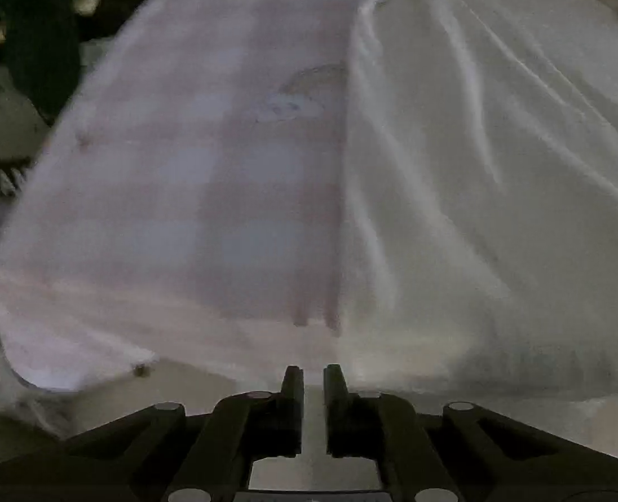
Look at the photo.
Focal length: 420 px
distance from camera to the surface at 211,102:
25.2 centimetres.
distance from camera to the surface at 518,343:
17.2 centimetres.
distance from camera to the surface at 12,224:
21.0 centimetres.
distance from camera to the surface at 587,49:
28.3 centimetres.
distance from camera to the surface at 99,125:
25.2 centimetres.
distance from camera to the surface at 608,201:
20.5 centimetres.
